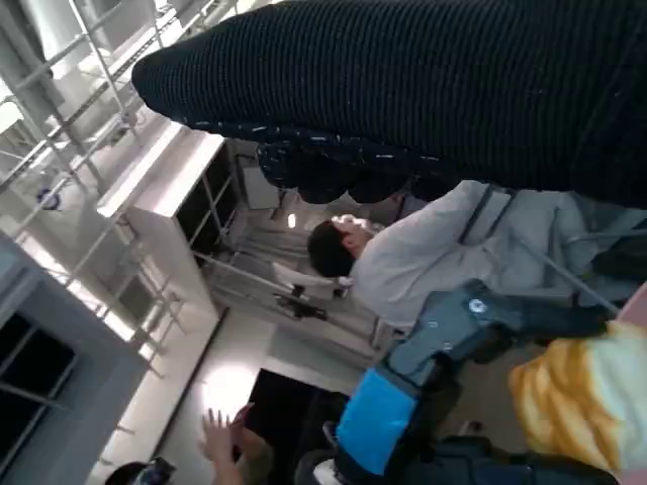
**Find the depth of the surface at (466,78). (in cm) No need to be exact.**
Roughly 8 cm from the viewpoint.

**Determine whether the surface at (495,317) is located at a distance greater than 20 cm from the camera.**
No

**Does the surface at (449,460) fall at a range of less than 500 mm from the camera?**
Yes

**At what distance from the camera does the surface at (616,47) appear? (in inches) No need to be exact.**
The depth is 3 in.

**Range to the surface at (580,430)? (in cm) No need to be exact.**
16 cm.

